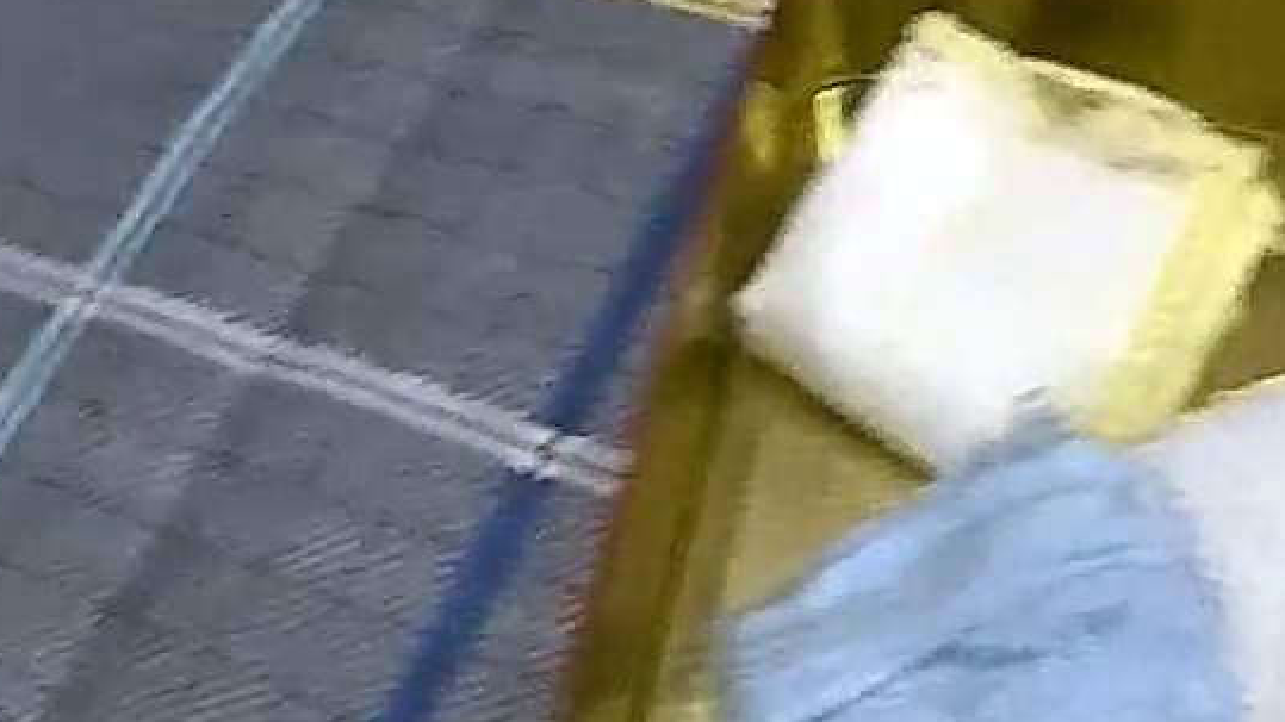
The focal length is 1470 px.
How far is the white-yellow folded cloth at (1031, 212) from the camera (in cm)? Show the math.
Real span ≈ 7.3 cm
Edge pixels: (899, 458), (1106, 74)
Span in the image = √((1106 − 899)² + (458 − 74)²) = 436 px
Distance = focal length × real span / span in the image = 1470 × 7.3 / 436 = 24.6 cm
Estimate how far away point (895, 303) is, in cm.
23.1
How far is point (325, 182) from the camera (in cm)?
28.1
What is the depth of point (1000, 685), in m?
0.184
